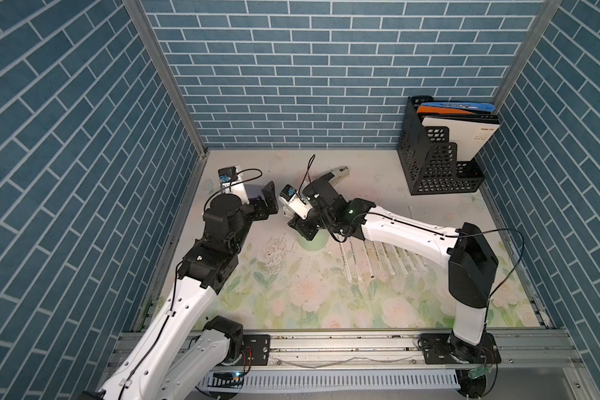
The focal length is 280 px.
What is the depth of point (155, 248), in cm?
94.4
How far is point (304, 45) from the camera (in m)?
0.919
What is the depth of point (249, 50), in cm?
93.3
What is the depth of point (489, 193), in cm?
115.4
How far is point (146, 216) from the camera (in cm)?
88.2
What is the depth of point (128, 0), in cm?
79.1
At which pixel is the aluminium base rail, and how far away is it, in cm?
(545, 350), 77.2 cm
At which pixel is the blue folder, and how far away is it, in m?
(472, 107), 0.965 m
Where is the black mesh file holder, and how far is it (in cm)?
(429, 163), 94.1 cm
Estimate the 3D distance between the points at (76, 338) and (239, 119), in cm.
81.2
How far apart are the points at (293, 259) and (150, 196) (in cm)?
50.6
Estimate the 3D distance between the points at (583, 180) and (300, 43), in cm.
88.9
